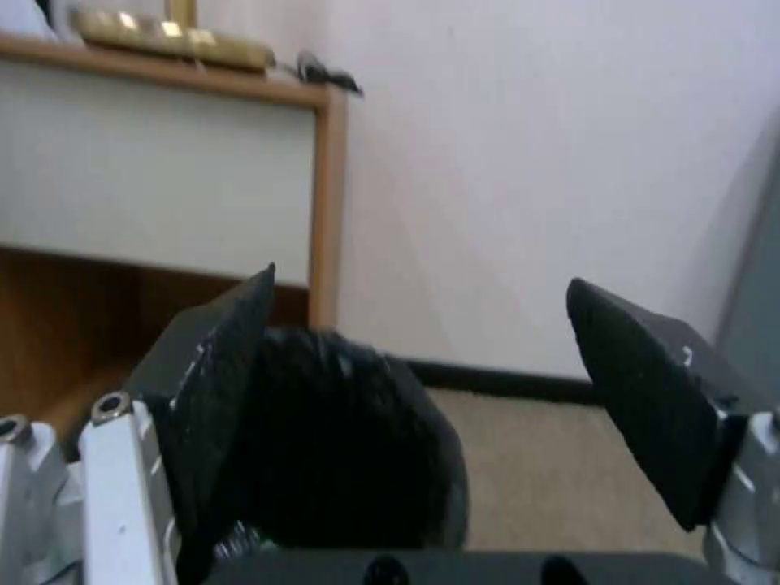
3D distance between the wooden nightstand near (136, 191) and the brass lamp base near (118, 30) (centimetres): 12
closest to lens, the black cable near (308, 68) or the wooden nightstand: wooden nightstand
